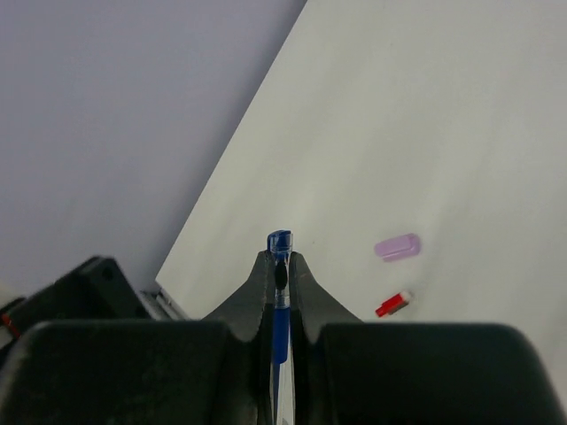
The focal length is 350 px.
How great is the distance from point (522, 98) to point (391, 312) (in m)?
0.267

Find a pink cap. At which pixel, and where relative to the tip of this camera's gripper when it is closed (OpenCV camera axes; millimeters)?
[396,246], offset (120, 13, 226)

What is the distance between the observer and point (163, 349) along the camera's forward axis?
32mm

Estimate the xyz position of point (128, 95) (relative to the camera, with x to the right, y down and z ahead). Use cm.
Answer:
(-26.6, -20.2, 57.5)

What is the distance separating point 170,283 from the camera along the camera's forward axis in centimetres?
63.2

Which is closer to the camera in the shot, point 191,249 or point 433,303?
point 433,303

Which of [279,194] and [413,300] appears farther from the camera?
[279,194]

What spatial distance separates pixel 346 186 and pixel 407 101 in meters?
0.137

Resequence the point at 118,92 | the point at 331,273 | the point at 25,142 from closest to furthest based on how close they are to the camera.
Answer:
1. the point at 331,273
2. the point at 25,142
3. the point at 118,92

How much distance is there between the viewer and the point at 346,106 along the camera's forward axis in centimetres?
52.3

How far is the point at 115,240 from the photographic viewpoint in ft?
2.082

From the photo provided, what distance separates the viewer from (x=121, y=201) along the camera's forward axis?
0.620 meters

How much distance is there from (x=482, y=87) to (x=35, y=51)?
591 mm

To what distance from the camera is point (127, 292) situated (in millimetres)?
224

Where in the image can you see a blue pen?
(280, 305)

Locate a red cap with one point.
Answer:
[393,304]

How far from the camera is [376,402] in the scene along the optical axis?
3.1cm

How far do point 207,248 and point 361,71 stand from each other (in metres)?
0.383

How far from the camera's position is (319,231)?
1.530ft

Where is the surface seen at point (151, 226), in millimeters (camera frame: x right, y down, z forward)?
(-264, 19, 670)
